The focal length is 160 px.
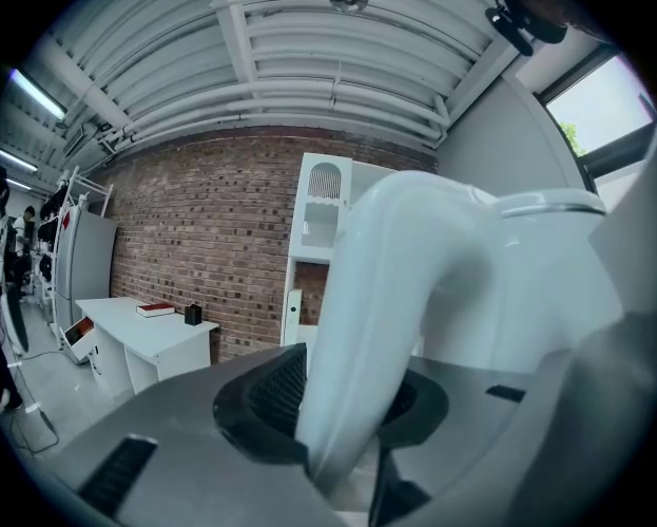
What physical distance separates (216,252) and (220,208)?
0.383 meters

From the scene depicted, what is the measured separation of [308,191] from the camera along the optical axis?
2.907ft

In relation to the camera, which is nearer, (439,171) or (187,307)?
(187,307)

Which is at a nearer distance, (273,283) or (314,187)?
(314,187)

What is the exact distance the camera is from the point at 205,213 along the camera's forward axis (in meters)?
1.146

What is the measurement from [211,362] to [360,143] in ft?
7.970

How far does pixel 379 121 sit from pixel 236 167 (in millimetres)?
1405

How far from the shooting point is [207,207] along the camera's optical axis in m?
1.152

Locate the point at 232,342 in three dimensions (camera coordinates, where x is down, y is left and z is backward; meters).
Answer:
(0.629, 0.760, -1.077)

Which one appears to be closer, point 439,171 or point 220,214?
point 220,214

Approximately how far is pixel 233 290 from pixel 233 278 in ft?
0.322

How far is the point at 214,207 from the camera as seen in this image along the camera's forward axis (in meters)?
1.159

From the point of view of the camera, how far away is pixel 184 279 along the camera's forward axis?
42.47 inches

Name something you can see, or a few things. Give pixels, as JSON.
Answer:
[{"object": "white handle", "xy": [381, 340]}]

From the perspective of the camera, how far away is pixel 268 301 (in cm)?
113.8

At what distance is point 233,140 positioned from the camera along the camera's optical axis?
48.58 inches

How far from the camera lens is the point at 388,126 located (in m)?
1.197

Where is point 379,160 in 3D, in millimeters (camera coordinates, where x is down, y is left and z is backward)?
(-998, -488, -1341)
